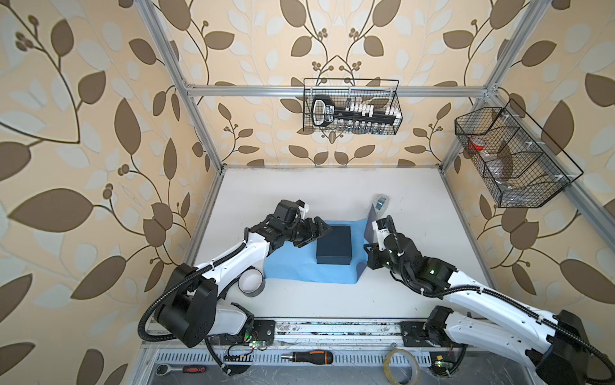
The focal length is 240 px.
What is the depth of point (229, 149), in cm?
119.5
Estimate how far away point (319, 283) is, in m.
0.867
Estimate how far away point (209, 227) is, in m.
1.023
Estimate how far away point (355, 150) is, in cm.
118.8
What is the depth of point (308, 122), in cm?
92.3
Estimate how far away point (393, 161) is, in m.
1.237
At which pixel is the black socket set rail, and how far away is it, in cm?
(365, 116), 83.0 cm
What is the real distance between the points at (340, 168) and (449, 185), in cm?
56.8
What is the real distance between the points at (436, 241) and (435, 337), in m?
0.401
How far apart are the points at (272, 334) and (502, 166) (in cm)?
94.5
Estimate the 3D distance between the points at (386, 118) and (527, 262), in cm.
66.7
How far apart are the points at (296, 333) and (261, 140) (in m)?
0.826
